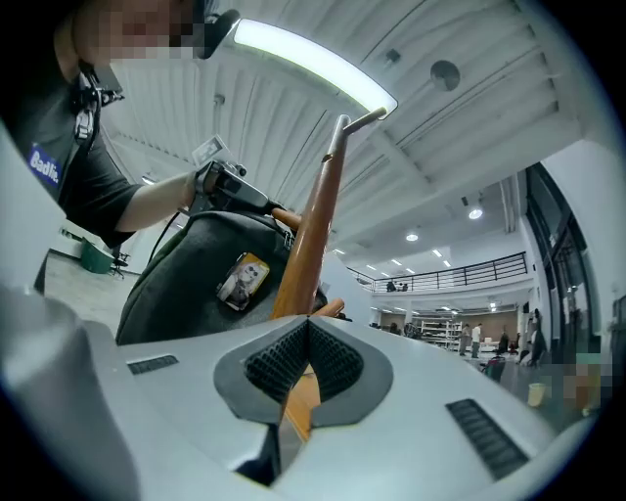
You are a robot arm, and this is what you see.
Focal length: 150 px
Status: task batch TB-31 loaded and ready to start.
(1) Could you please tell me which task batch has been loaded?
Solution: The loaded task batch is TB-31.
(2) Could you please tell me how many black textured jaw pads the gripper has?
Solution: The gripper has two black textured jaw pads.
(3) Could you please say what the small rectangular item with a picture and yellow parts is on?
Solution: It is on the dark grey bag.
(4) The spot at pixel <248, 134> or the pole seen at <309, 254>: which one is farther away from the camera? Tell me briefly.
Solution: Farther: the spot at pixel <248, 134>
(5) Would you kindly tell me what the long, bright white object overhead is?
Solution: It is a ceiling light.
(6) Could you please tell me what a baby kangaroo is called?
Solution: A baby kangaroo is called a joey.
